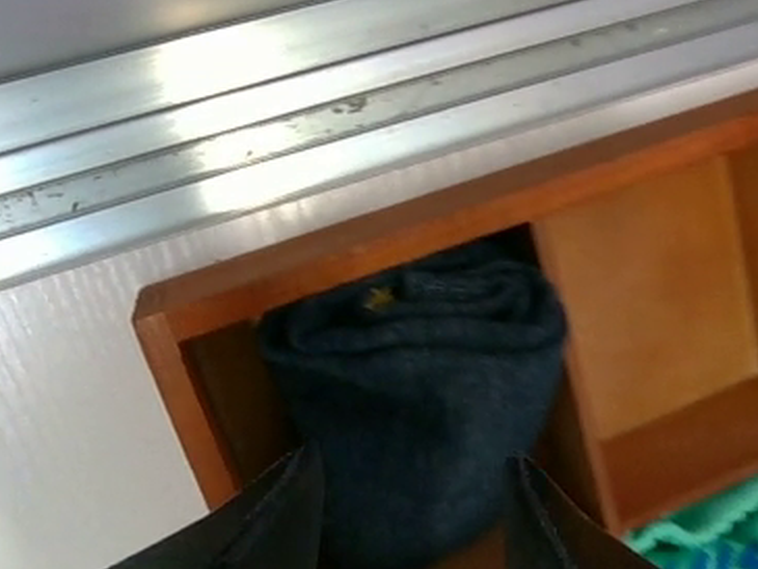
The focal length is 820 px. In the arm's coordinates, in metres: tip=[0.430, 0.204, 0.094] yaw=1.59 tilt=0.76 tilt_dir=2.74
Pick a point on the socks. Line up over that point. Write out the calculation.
Socks: pixel (412, 381)
Going straight down, the gripper lands at: (363, 426)
Offset right in the picture: about 0.009 m
Offset up in the picture: about 0.011 m
Picture right, in the arm's axes = (cos(yaw), sin(yaw)) = (cos(1.59), sin(1.59)) = (-0.019, 1.000)
Picture up, in the arm's axes = (-sin(yaw), cos(yaw)) = (-1.000, -0.019)
Move = offset right * picture right + offset up * picture up = 0.009 * (-0.019, 1.000) + 0.011 * (-1.000, -0.019) = (-0.011, 0.009) m
Target = tip + move = (0.430, 0.204) + (-0.011, 0.009) = (0.419, 0.213) m
Length of the move = sqrt((-0.011)^2 + 0.009^2) = 0.014 m
Lined up before the move (within 0.02 m)? 0.014 < 0.02, so yes
